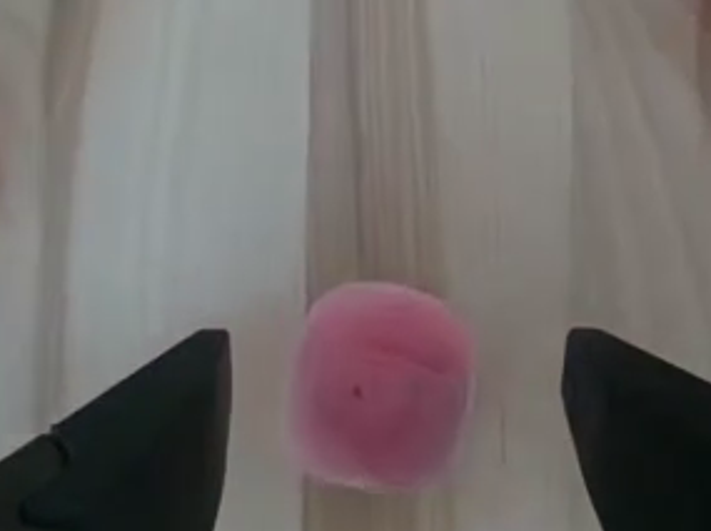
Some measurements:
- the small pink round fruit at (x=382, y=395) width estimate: 3 cm
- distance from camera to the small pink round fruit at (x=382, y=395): 12 cm
